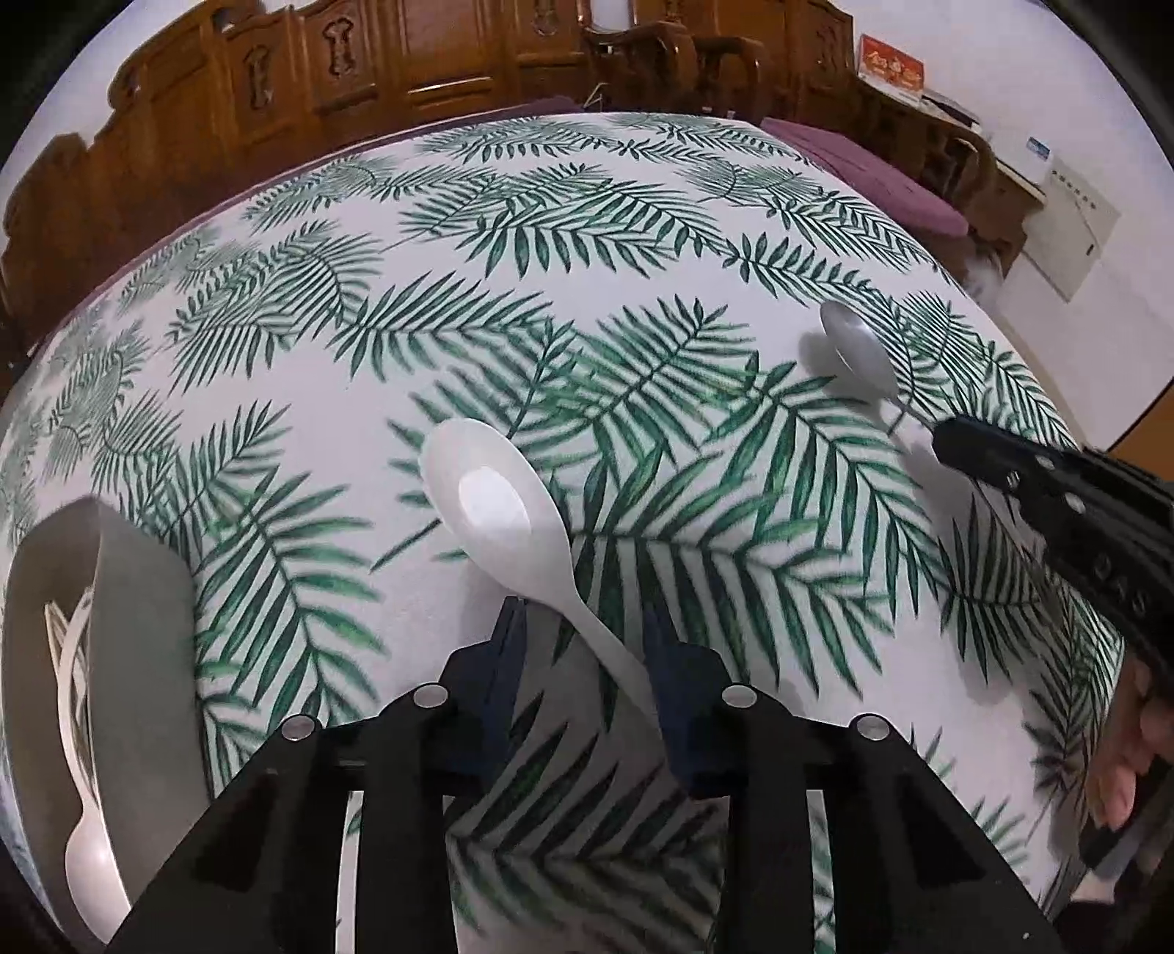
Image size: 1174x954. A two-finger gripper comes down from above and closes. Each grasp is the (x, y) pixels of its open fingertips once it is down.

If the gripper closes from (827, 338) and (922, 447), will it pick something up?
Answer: No

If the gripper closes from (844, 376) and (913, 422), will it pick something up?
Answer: No

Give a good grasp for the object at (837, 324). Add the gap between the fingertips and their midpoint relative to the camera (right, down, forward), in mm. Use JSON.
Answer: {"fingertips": [[801, 319], [896, 424]], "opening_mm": 68, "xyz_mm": [119, -60, 174]}

